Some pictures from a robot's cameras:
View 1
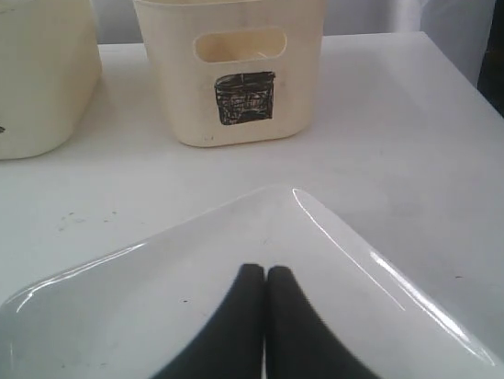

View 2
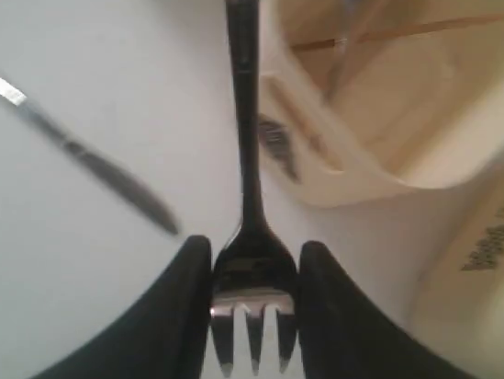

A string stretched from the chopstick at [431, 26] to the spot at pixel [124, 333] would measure 46.3 centimeters.
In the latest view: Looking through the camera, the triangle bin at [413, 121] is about 43.6 centimeters away.
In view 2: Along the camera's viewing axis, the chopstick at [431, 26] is 45.0 centimeters out.
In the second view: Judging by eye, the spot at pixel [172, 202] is 37.5 centimeters from the camera.
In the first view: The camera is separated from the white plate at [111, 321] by 31.4 centimeters.
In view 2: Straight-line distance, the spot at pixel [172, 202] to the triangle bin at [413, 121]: 24.3 centimeters.
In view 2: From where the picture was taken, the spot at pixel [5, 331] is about 32.4 centimeters away.
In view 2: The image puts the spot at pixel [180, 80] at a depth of 40.0 centimeters.
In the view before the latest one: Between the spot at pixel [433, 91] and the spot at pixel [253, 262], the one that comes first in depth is the spot at pixel [253, 262].
